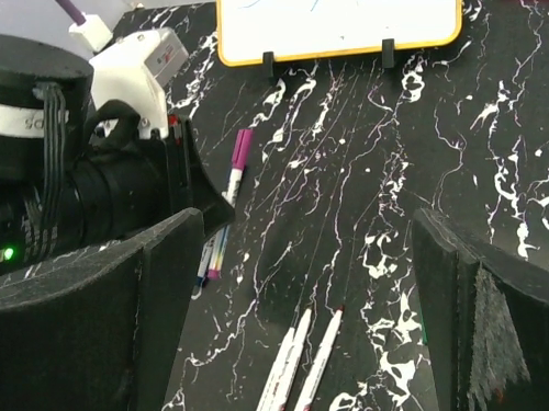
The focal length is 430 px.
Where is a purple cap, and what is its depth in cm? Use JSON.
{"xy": [243, 145], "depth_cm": 48.1}
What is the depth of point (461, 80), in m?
0.446
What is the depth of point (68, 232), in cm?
23.4
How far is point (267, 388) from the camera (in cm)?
34.4
